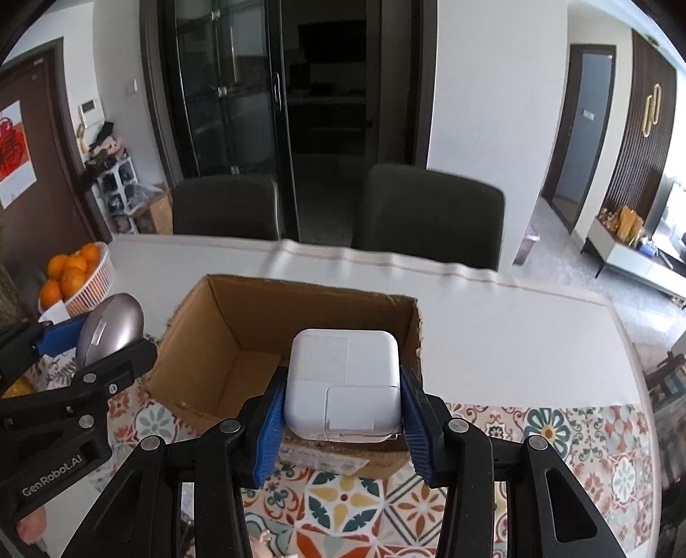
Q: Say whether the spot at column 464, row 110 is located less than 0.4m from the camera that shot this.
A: no
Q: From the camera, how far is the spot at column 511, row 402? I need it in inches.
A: 12.4in
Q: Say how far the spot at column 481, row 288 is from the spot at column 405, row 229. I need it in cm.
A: 26.9cm
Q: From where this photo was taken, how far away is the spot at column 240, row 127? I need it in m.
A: 1.345m
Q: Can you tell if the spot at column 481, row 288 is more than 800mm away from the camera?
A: no
